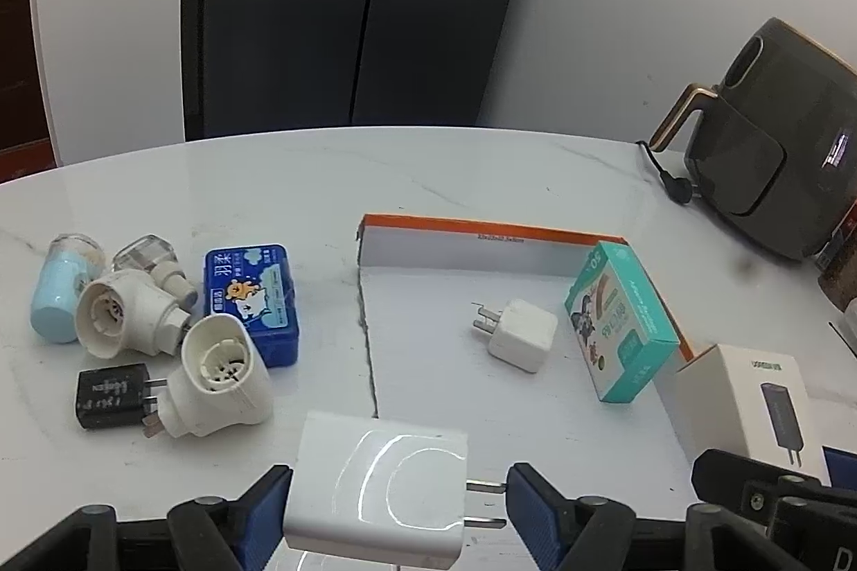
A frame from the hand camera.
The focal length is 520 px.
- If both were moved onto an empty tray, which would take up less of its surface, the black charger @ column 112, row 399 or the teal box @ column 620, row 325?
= the black charger
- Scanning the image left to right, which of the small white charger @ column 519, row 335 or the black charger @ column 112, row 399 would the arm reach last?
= the small white charger
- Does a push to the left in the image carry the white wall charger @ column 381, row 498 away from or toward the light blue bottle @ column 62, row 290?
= toward
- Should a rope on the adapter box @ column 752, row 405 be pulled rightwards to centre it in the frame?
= no
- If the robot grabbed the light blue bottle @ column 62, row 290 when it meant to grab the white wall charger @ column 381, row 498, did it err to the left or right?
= left
